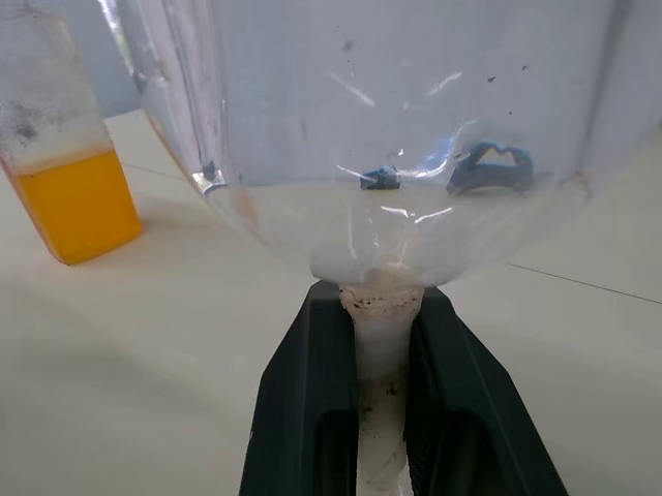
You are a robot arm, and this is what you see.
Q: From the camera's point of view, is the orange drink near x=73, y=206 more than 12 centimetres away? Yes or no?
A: yes
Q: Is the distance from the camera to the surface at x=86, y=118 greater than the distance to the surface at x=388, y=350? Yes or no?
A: yes
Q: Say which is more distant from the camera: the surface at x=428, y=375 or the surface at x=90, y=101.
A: the surface at x=90, y=101
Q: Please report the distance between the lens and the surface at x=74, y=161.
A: 23.4 centimetres
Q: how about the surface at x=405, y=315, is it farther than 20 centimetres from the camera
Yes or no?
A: no
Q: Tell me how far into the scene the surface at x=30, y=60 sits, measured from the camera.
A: 20.8 centimetres
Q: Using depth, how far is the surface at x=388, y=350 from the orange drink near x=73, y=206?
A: 23.9 centimetres
